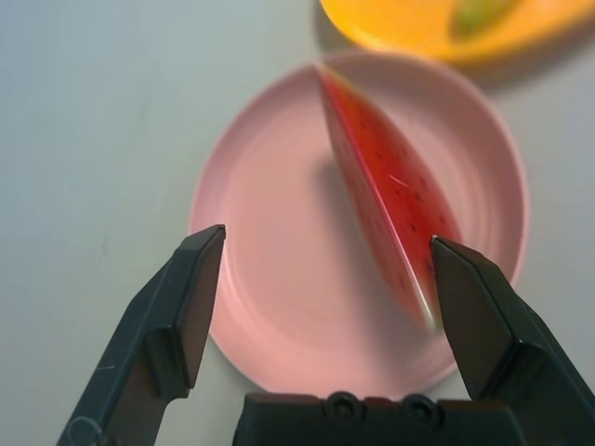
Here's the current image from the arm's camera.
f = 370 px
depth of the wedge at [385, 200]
Its depth is about 145 mm.
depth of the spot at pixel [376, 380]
Its depth is about 172 mm.
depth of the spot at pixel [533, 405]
Its depth is about 77 mm.
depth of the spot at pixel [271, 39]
Its depth is about 257 mm.
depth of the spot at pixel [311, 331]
Its depth is about 193 mm.
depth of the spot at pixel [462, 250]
Its depth is about 109 mm.
